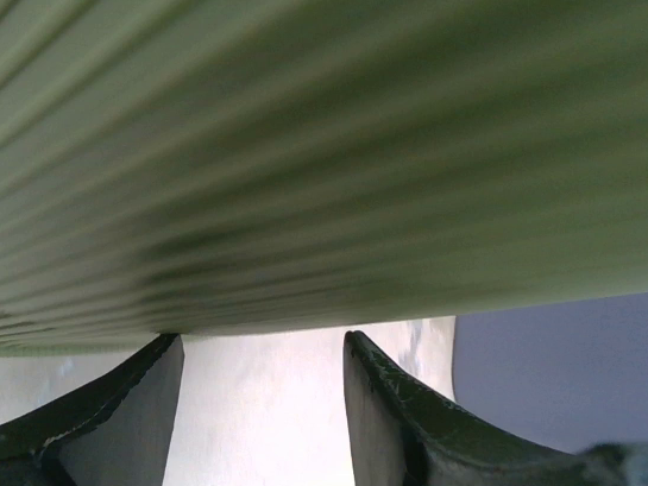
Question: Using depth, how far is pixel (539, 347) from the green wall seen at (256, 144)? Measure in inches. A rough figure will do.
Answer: 17 inches.

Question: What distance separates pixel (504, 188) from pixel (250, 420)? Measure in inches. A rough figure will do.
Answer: 11 inches.

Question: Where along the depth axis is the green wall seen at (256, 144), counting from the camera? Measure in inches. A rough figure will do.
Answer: 3 inches.

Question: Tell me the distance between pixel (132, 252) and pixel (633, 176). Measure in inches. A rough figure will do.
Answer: 3 inches.

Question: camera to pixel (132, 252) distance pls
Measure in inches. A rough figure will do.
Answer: 4 inches.

